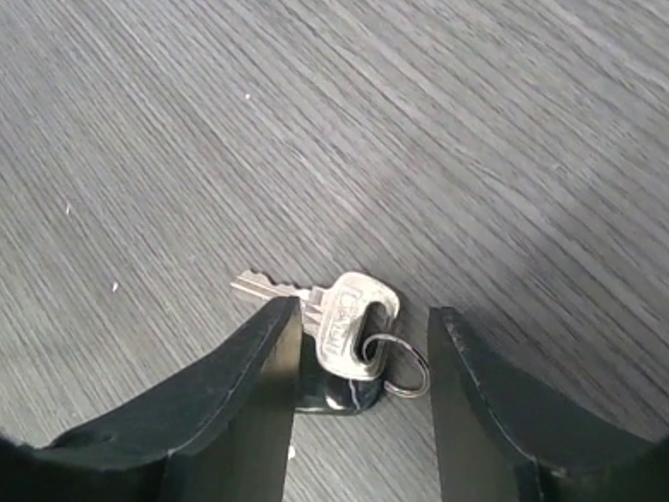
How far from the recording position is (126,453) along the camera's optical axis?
0.069 metres

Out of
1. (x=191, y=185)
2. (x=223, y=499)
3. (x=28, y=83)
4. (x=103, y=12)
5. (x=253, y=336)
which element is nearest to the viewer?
(x=223, y=499)

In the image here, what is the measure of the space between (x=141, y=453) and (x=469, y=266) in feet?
0.311

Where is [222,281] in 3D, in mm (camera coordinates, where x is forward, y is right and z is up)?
(190, -31, -9)

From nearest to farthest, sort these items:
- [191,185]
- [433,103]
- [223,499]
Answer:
[223,499] < [433,103] < [191,185]

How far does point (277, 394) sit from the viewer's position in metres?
0.117

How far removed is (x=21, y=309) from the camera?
247 mm

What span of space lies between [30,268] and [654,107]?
209 millimetres

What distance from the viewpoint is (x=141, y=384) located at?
21.1 centimetres

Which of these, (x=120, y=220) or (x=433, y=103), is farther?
(x=120, y=220)

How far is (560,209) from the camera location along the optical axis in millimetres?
136

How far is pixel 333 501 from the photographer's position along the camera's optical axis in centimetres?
17.1

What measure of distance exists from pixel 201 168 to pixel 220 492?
0.131 m

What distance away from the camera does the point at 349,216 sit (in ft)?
0.544

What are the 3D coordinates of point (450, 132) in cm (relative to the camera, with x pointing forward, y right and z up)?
(15.0, 2.6, 2.7)

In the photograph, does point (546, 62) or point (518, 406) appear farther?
point (546, 62)

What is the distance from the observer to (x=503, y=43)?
0.465 ft

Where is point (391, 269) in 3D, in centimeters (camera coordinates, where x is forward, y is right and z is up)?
(15.9, 1.4, -0.4)

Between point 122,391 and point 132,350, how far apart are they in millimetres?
15

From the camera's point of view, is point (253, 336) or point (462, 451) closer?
point (462, 451)

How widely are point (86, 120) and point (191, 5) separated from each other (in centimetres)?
5.6

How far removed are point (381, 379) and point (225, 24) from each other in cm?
10.6

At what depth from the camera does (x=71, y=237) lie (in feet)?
0.752
